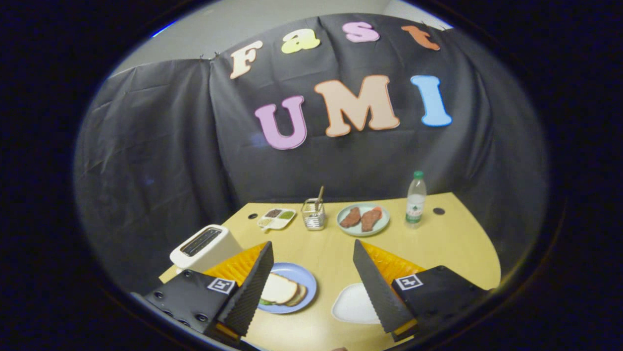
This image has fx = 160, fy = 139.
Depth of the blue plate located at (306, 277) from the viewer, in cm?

approx. 36.6 centimeters

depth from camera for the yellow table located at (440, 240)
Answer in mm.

approx. 370 millimeters

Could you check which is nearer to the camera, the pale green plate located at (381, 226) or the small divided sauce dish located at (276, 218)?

the pale green plate

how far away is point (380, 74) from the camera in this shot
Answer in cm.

approx. 55.9 centimeters

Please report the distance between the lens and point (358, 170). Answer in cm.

approx. 78.4 centimeters

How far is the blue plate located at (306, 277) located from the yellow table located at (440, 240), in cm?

approx. 45.0 centimeters

